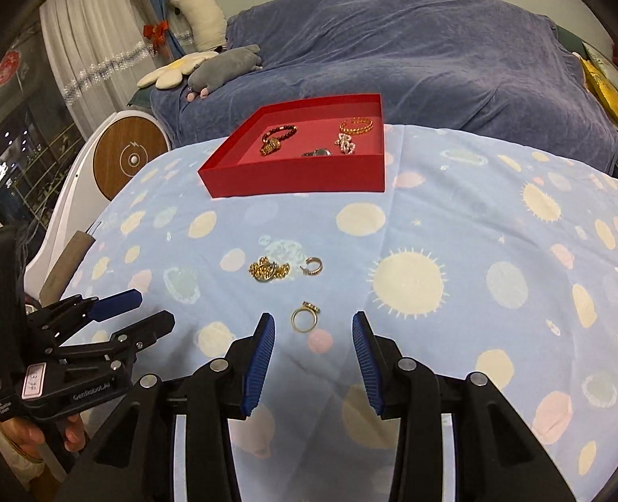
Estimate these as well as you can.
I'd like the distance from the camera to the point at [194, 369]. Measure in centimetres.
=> Roughly 17.8 centimetres
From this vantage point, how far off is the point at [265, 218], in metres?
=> Roughly 0.278 metres
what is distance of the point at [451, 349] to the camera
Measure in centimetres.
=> Roughly 14.7 centimetres
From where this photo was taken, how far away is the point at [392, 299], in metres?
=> Roughly 0.184 metres
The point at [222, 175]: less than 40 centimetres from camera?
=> Yes
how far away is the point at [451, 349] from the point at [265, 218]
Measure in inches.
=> Roughly 9.0 inches
